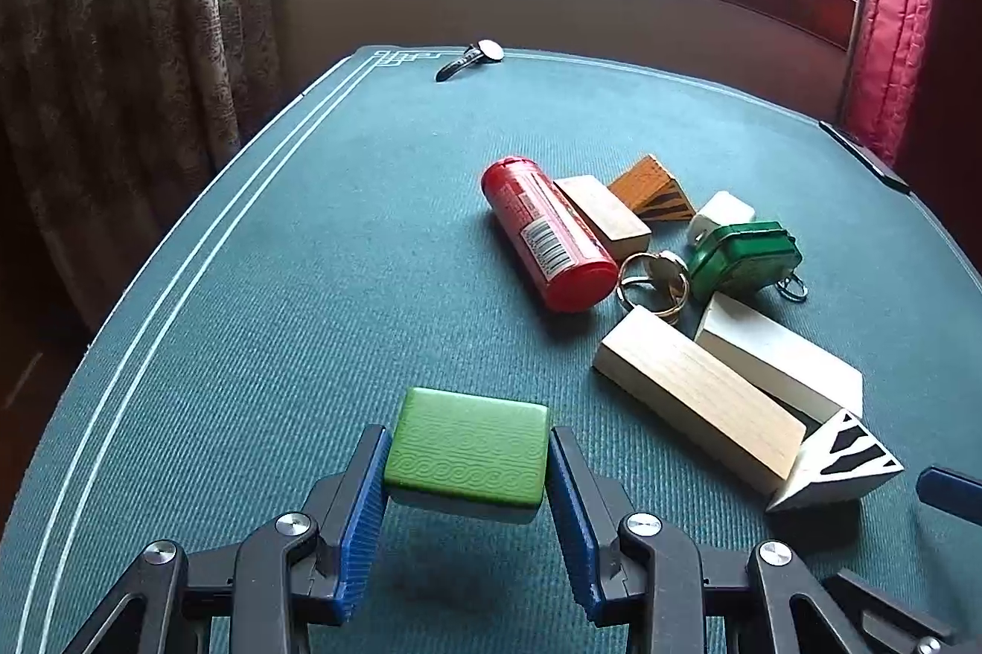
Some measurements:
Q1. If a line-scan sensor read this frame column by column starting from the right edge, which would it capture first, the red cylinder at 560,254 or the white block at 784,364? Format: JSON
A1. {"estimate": "the white block"}

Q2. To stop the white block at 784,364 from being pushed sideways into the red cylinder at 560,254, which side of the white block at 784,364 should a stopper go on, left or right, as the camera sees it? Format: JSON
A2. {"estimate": "left"}

